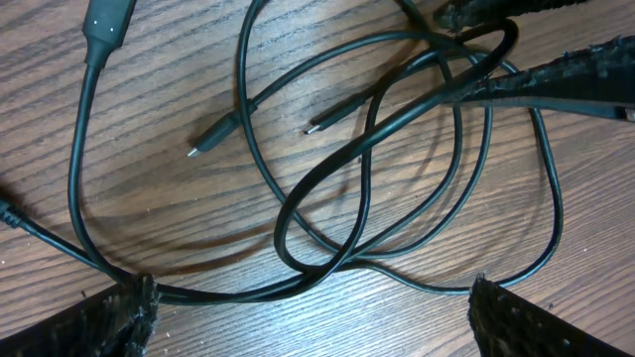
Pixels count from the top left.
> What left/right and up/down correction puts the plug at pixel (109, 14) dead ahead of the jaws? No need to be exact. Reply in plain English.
In the plane normal to the approach direction, the tool must move to align with the plug at pixel (109, 14) by 9cm left and 8cm up.
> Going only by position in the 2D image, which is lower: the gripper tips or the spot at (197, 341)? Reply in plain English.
In the 2D image, the spot at (197, 341) appears lower than the gripper tips.
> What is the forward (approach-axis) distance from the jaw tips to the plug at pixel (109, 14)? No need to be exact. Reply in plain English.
Only counting the approach direction, the plug at pixel (109, 14) is forward of the fingertip plane by 8cm.
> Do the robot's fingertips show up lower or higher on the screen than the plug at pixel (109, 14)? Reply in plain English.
The robot's fingertips are lower in the photo.
